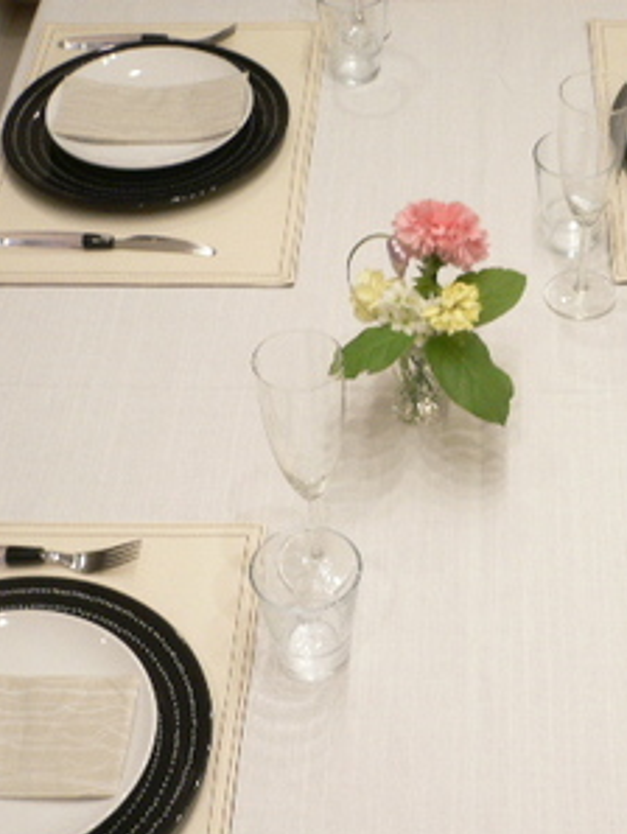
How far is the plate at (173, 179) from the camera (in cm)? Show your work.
Edges: (3, 125), (289, 125)
Physical span ≈ 30.6 cm
Span in pixels = 289 - 3 = 286 px
Focal length ≈ 1420 px
Distance = focal length · physical span / span in pixels = 1420 · 30.6 / 286 = 151.9 cm
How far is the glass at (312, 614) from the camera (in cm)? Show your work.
Edges: (305, 526), (305, 682)
Physical span ≈ 11.8 cm
Span in pixels = 682 - 526 = 156 px
Distance = focal length · physical span / span in pixels = 1420 · 11.8 / 156 = 107.4 cm
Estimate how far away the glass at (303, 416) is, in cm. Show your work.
Edges: (288, 329), (321, 525)
Physical span ≈ 15.1 cm
Span in pixels = √((321 - 288)² + (525 - 329)²) = 199 px
Distance = focal length · physical span / span in pixels = 1420 · 15.1 / 199 = 107.7 cm
